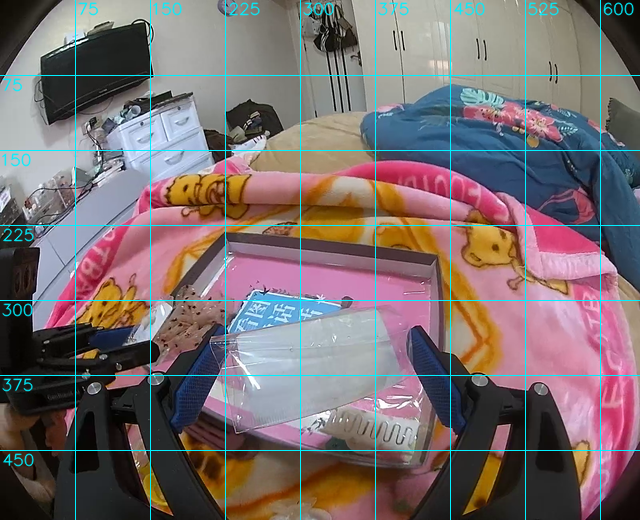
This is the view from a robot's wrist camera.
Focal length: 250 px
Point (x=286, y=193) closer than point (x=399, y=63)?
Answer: Yes
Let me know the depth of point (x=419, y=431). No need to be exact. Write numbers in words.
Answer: Fourteen centimetres
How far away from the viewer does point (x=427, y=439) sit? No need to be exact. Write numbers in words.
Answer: Thirteen centimetres
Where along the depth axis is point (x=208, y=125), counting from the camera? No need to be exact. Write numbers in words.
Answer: One hundred sixty-nine centimetres
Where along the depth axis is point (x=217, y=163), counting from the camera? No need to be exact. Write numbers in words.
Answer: Fifty-nine centimetres
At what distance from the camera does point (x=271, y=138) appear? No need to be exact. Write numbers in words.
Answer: Ninety-seven centimetres
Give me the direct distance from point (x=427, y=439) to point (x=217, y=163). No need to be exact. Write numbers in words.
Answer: Seventy-one centimetres
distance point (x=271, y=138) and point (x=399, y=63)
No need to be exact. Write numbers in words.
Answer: One hundred seventy-nine centimetres
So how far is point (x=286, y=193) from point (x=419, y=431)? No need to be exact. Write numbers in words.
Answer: Thirty-eight centimetres
